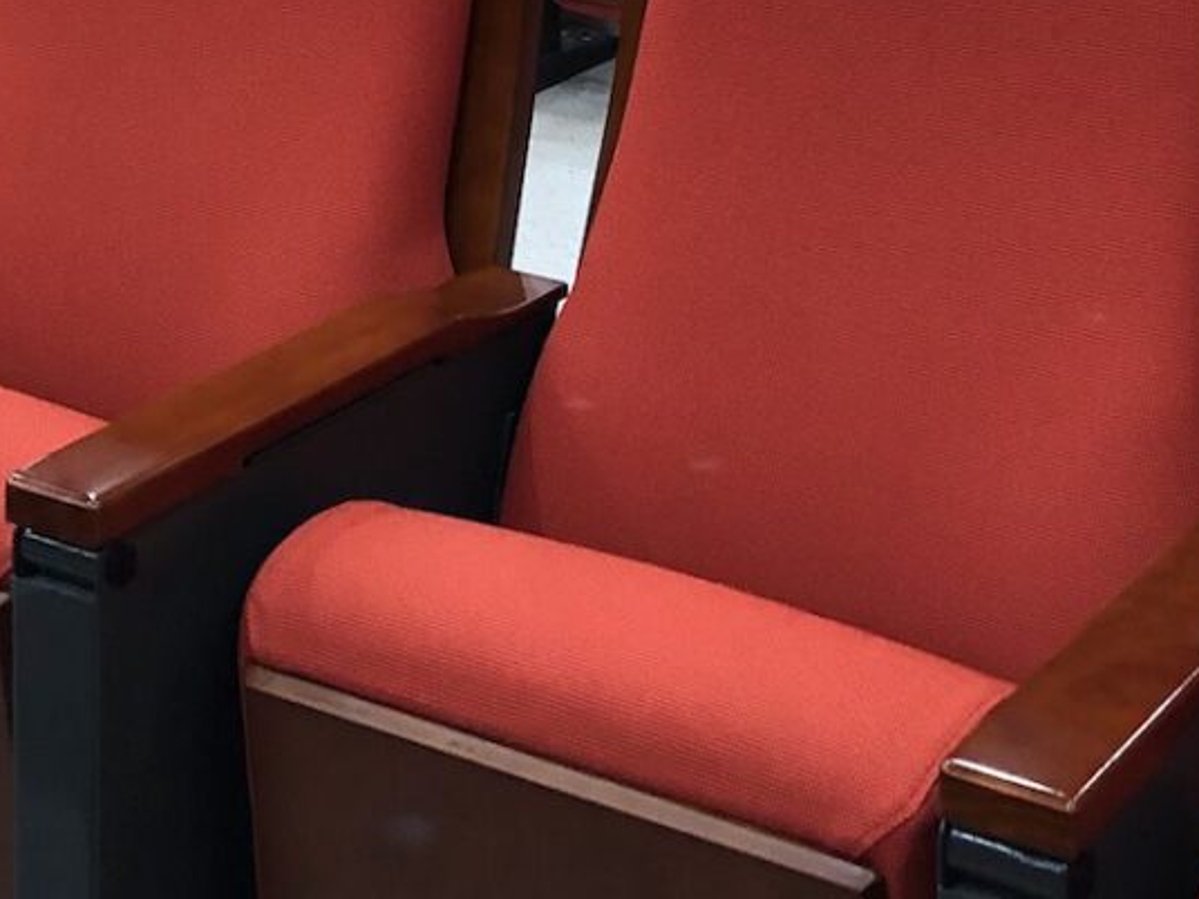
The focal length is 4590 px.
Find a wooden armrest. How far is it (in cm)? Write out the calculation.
Pixel: (260, 403)
Edges: (14, 522), (555, 285)
Size in pixels = √((555 − 14)² + (522 − 285)²) = 591 px
True size ≈ 42.3 cm
Depth = focal length × true size / size in pixels = 4590 × 42.3 / 591 = 328.5 cm
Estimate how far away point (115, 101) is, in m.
3.682
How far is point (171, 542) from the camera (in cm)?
322.1
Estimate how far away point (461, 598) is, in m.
3.177
